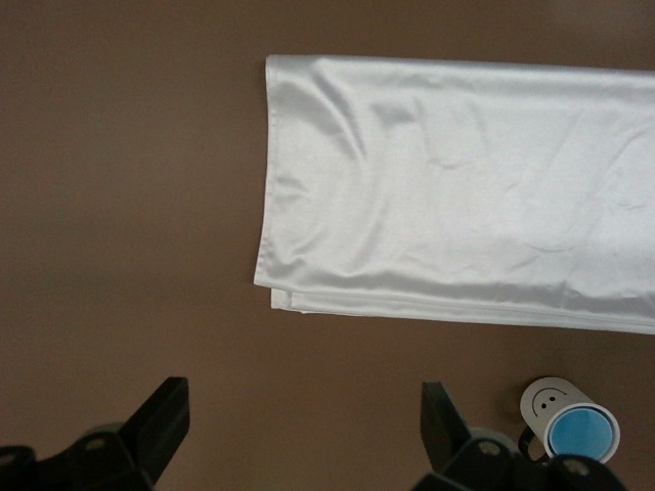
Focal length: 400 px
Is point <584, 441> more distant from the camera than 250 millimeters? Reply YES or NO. YES
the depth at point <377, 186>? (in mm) 548 millimeters
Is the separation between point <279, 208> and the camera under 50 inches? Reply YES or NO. YES
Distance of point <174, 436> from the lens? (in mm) 138 millimeters
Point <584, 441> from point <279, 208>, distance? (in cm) 50.3 centimeters
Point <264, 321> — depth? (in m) 0.582 meters
